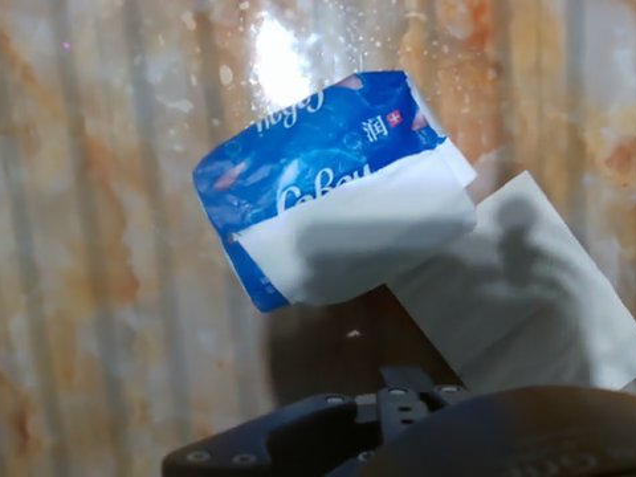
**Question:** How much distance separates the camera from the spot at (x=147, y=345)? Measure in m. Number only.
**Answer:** 0.406

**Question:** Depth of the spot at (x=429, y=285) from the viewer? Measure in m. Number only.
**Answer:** 0.401

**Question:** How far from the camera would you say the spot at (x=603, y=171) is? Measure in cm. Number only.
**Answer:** 39.2

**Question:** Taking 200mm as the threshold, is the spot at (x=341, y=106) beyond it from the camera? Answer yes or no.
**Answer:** Yes.

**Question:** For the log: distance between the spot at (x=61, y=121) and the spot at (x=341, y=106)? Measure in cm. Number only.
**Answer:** 18.0

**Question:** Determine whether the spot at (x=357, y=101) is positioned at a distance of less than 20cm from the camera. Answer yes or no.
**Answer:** No.

